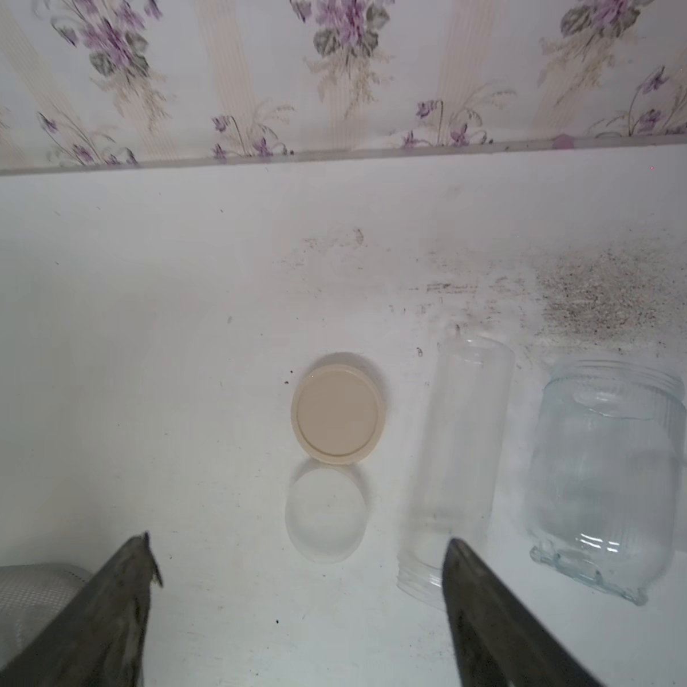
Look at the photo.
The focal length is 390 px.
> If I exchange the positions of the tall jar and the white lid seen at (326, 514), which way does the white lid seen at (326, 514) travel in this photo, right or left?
right
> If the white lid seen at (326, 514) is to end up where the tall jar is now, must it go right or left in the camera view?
right
